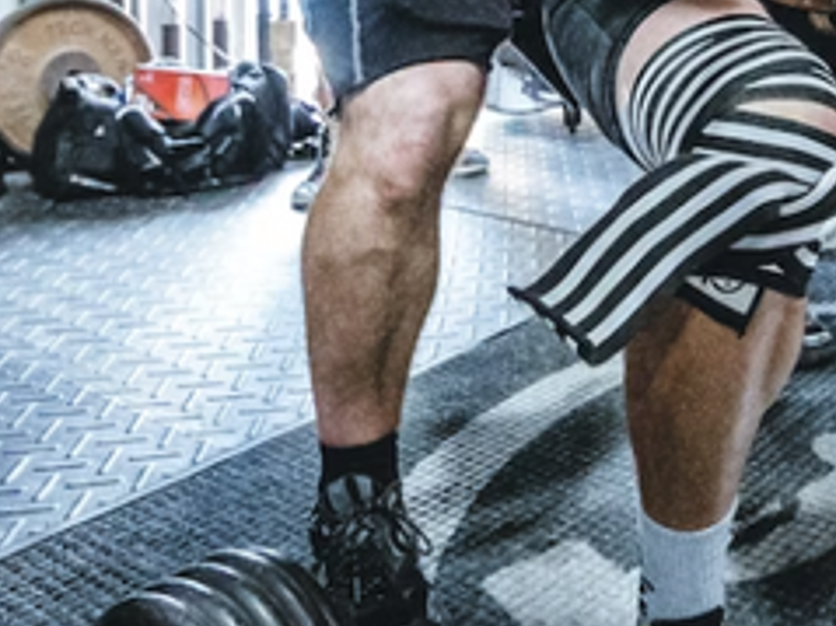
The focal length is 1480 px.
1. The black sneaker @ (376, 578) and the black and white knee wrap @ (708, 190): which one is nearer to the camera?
The black and white knee wrap.
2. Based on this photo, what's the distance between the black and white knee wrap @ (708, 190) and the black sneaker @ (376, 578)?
55.6 cm.
